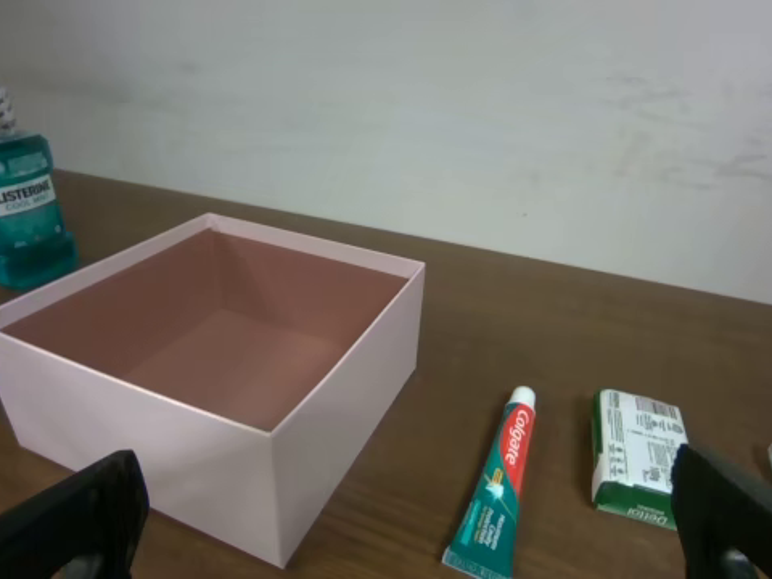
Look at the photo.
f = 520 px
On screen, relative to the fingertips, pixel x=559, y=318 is higher.
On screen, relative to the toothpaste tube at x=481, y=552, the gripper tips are higher.
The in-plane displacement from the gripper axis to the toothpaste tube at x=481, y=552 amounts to 0.043m right and 0.160m down.
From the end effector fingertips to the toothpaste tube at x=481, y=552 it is 0.201m.
